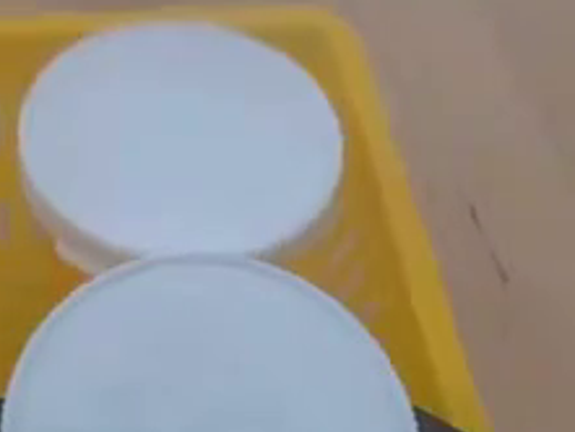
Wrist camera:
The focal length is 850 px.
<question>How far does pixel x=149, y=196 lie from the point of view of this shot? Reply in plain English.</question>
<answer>The estimated depth of pixel x=149, y=196 from the camera is 11.3 centimetres.</answer>
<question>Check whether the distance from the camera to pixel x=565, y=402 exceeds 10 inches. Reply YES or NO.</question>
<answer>NO</answer>
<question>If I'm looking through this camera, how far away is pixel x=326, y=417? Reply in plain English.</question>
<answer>Measured from the camera, pixel x=326, y=417 is 9.5 centimetres away.</answer>
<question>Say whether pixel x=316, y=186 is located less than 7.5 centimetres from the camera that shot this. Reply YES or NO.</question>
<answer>NO</answer>
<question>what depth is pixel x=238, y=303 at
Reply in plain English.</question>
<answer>Relative to the camera, pixel x=238, y=303 sits at a depth of 10.1 centimetres.</answer>
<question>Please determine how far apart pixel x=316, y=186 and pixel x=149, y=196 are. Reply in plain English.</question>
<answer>Pixel x=149, y=196 lies at a distance from pixel x=316, y=186 of about 2.3 centimetres.</answer>
